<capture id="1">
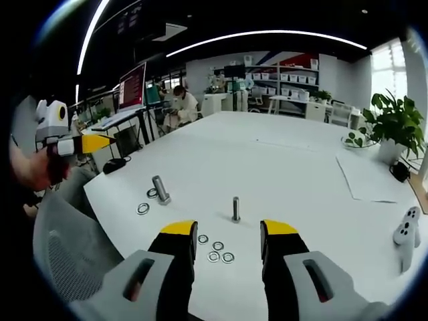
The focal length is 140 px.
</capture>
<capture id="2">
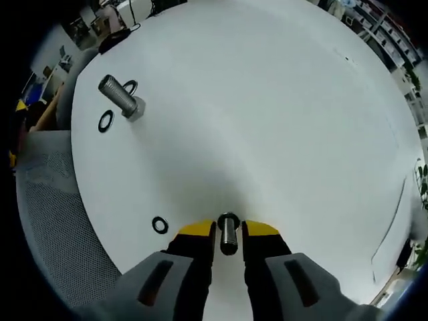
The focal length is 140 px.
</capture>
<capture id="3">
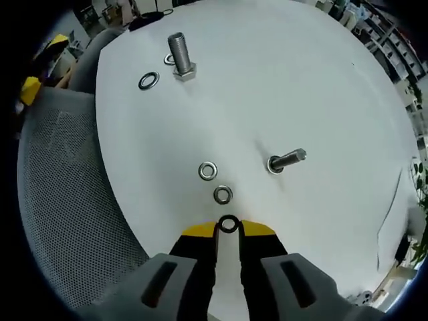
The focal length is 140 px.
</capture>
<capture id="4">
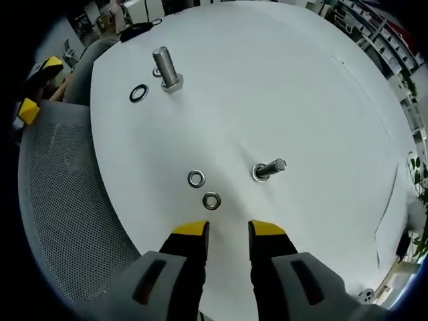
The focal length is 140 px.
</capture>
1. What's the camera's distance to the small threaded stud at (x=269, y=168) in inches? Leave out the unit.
4.5
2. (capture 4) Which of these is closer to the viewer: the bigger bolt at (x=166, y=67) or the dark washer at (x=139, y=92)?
bigger bolt
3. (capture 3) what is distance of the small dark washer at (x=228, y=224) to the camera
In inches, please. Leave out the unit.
5.2
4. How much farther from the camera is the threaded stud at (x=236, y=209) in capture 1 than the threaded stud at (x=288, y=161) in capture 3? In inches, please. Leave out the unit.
4.9
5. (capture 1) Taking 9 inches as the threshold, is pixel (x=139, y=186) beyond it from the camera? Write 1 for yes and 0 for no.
1
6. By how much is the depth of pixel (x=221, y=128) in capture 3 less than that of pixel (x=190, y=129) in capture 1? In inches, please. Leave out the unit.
25.2
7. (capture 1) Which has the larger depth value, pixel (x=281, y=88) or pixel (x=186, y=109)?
pixel (x=281, y=88)
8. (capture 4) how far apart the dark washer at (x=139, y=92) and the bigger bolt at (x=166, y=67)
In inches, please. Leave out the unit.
3.0
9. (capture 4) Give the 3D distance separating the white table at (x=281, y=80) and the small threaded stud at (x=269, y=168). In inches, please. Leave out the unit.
6.1
